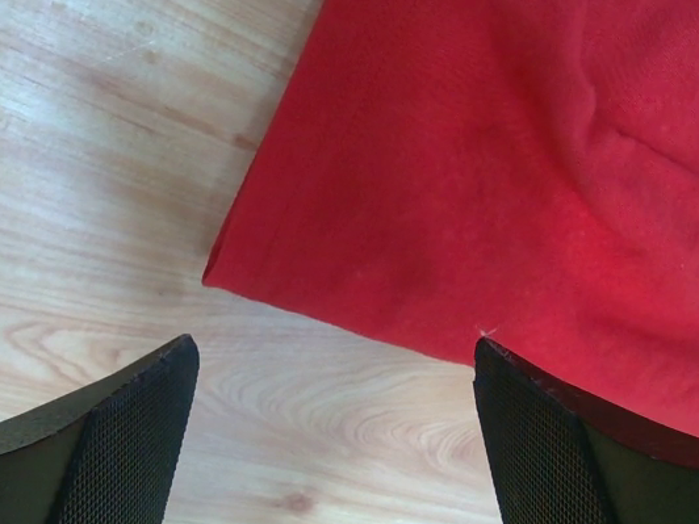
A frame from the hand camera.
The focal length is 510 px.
The spot at (481,465) or the spot at (78,30): which one is nearer the camera?

The spot at (78,30) is closer to the camera.

Camera distance of the spot at (82,243)?

About 5.8 inches.

Work out which of the spot at (243,13) and the spot at (385,223) is closer to the camera.

That would be the spot at (243,13).

Guess how far the spot at (526,352) is from the lens.

The spot at (526,352) sits about 8.2 inches away.

How far is the spot at (78,30) from the spot at (82,243)?

It's about 2.2 inches.

Report the depth value at the spot at (245,197).

The camera is 6.0 inches from the spot at (245,197).

How far is the spot at (245,197) from the spot at (481,465)?

Best guess: 6.8 inches.

